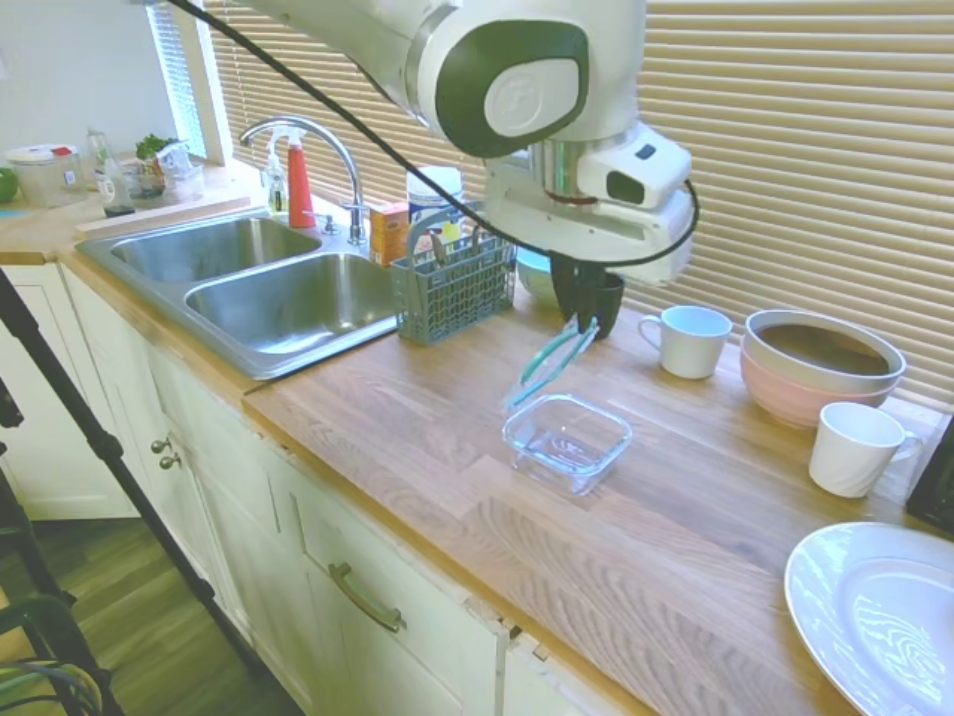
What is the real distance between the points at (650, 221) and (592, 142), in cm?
7.7
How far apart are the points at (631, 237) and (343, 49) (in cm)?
26.5
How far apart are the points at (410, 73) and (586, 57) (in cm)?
11.5
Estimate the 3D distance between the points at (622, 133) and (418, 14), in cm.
16.8
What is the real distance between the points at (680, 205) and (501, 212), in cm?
17.4
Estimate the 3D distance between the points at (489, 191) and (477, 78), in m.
0.206
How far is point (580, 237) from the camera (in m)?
0.523
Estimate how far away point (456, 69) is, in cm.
35.4
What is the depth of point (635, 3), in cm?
38.4
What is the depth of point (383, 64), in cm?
42.5
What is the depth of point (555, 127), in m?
0.396
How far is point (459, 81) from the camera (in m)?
0.356
